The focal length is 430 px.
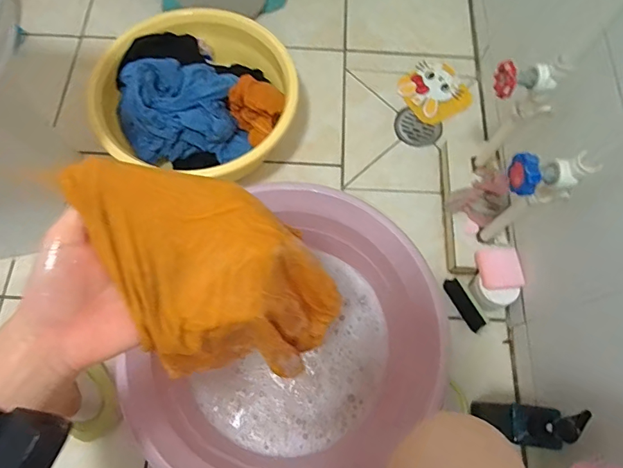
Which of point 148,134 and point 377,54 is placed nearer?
point 148,134

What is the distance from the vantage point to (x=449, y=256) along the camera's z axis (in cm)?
80.3

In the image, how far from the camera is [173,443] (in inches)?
22.66

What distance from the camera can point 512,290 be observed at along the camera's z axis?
74.3 cm

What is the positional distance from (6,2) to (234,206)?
0.383 meters

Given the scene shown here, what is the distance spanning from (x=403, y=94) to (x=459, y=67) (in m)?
0.157

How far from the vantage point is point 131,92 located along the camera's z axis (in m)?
0.750

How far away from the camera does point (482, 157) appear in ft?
2.809

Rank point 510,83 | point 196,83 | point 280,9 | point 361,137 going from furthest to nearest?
point 280,9 → point 361,137 → point 196,83 → point 510,83

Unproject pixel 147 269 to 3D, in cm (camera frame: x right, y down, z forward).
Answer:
(-10.9, 2.3, 28.3)

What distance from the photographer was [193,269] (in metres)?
0.299

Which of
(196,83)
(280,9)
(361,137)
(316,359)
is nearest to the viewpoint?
(316,359)

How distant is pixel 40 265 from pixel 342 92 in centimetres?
82.0

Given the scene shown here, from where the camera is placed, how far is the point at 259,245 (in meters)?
0.314

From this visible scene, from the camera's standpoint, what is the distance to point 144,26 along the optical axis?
831 mm

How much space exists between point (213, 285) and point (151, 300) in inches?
1.67

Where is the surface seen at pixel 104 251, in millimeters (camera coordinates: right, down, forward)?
(-131, 11, 269)

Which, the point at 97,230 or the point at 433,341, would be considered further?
the point at 433,341

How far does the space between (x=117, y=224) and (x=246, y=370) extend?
1.667 feet

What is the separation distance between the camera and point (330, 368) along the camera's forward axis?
0.727m

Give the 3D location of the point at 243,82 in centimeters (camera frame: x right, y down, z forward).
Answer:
(-11.9, -26.5, 74.9)

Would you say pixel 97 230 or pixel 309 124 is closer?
pixel 97 230

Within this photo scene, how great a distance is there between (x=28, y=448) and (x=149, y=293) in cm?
10.2
